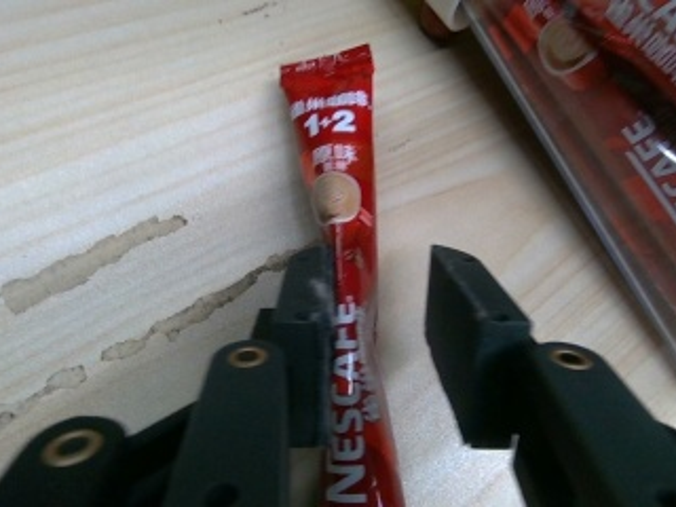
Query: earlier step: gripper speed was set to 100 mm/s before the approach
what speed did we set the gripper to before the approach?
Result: it was set to 100 mm/s.
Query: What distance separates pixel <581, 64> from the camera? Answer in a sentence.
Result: The image puts pixel <581, 64> at a depth of 10.9 cm.
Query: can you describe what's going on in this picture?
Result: a dark gripper with open jaws is reaching over a light wooden surface with some worn, scraped patches. a red nescafe 1+2 stick lies lengthwise near the middle, partly behind the left jaw. in the upper right there's a clear container with more red nescafe packaging in it.
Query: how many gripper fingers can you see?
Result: two
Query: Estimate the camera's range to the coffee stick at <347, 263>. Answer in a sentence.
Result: From where the picture was taken, the coffee stick at <347, 263> is about 9.3 cm away.
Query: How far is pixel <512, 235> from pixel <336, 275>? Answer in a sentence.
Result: Between pixel <512, 235> and pixel <336, 275>, the distance is 6.9 cm.
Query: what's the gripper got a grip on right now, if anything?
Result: nothing, the jaws are open
